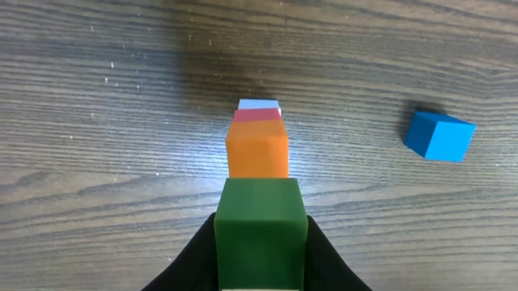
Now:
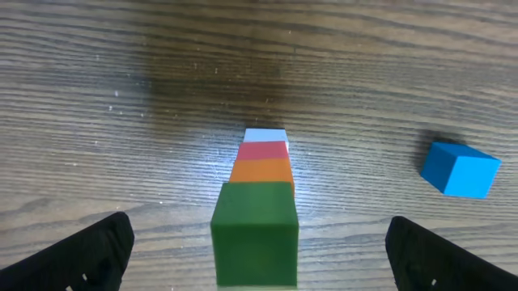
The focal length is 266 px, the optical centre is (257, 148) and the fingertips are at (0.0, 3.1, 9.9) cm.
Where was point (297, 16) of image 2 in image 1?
out of view
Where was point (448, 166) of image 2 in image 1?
[429, 133]
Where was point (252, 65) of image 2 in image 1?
[245, 36]
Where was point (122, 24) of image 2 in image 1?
out of view
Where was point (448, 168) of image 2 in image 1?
[429, 134]
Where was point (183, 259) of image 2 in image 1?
[180, 229]
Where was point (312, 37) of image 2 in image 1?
[302, 9]
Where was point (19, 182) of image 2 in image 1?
[15, 156]
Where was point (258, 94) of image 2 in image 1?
[251, 65]
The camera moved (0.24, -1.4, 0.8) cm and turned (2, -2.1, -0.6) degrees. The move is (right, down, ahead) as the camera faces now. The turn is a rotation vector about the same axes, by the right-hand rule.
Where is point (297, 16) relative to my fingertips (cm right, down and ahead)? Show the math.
Same point in image 1: out of view, so can't triangulate
Depth by eye ≈ 15.2 cm
Right of the camera = (x − centre x) × depth ÷ focal length = (297 − 257) × 15.2 ÷ 266 = 2.3 cm
Down from the camera = (y − centre y) × depth ÷ focal length = (16 − 148) × 15.2 ÷ 266 = -7.5 cm
Offset = (right, down, depth) − fingertips = (2.3, -7.5, 15.2) − (0.0, 3.1, 9.9) = (2.3, -10.6, 5.3) cm
Would closing now pinch that exact spot? no
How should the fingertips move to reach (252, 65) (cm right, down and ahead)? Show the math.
Same point in image 1: (245, 36)
Lens distortion: small
With the camera's turn undone = (245, 36) rotated by (-2, 2.1, 0.6) degrees = (256, 47)
Disparity in y = 47 − 65 = -18 px
Pixels from centre = 47 − 148 = -101 px
Depth = (focal length × move down − pixels from centre × move ahead) ÷ disparity = (266 × (-1.4) − (-101) × 0.8) ÷ (-18) = (-372.4 − (-80.8)) ÷ (-18) = -291.6 ÷ (-18) = 16.2 cm
Right of the camera = (x − centre x) × depth ÷ focal length = (252 − 257) × 16.2 ÷ 266 = -0.3 cm
Down from the camera = (y − centre y) × depth ÷ focal length = (65 − 148) × 16.2 ÷ 266 = -5.1 cm
Offset = (right, down, depth) − fingertips = (-0.3, -5.1, 16.2) − (0.0, 3.1, 9.9) = (-0.3, -8.2, 6.3) cm
Would closing now pinch that exact spot? no
